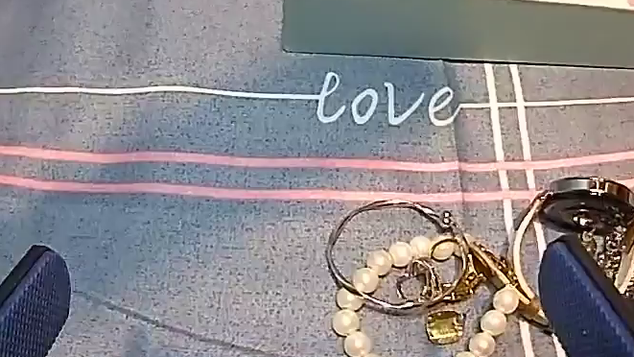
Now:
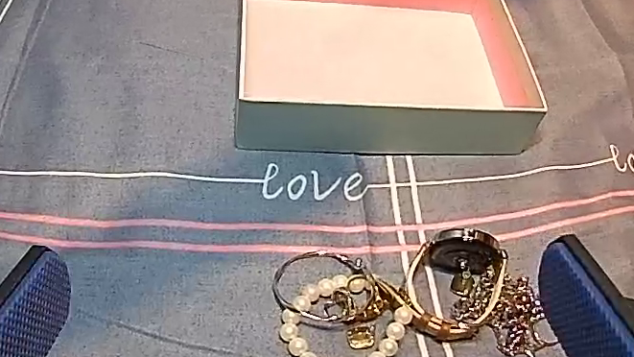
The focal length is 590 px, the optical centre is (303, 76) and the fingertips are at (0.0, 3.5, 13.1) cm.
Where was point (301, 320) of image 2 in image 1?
[363, 304]
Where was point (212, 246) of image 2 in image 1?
[243, 191]
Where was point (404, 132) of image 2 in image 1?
[506, 34]
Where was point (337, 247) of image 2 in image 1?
[417, 192]
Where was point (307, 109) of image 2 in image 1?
out of view
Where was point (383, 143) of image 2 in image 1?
[479, 47]
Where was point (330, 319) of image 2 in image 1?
[403, 303]
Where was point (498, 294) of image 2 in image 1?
[631, 267]
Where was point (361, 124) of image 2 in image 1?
[449, 20]
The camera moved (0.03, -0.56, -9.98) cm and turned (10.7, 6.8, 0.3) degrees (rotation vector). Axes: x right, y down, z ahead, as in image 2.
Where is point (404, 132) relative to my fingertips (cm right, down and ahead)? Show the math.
Same point in image 1: (506, 34)
Lens distortion: too large to triangulate
Depth ≈ 36.4 cm
Right of the camera = (x − centre x) × depth ÷ focal length = (404 − 303) × 36.4 ÷ 590 = 6.2 cm
Down from the camera = (y − centre y) × depth ÷ focal length = (132 − 76) × 36.4 ÷ 590 = 3.5 cm
From the fingertips = (right, down, depth) − fingertips = (6.2, 3.5, 36.4) − (0.0, 3.5, 13.1) = (6.2, 0.0, 23.3) cm
Between the fingers? no
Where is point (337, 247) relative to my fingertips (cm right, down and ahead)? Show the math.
Same point in image 1: (417, 192)
Lens distortion: small
Without the rotation = (417, 192) rotated by (-10.7, -6.8, -0.3) degrees = (351, 309)
Disparity in y = 309 − 247 = 62 px
Pixels from centre = 309 − 76 = 233 px
Depth = (focal length × move down − pixels from centre × move ahead) ÷ disparity = (590 × (-0.56) − 233 × (-9.98)) ÷ 62 = (-330.4 − (-2325.34)) ÷ 62 = 1994.94 ÷ 62 = 32.2 cm
Right of the camera ≈ 1.9 cm
Down from the camera ≈ 9.6 cm
From the fingertips = (right, down, depth) − fingertips = (1.9, 9.6, 32.2) − (0.0, 3.5, 13.1) = (1.9, 6.1, 19.1) cm
Between the fingers? no
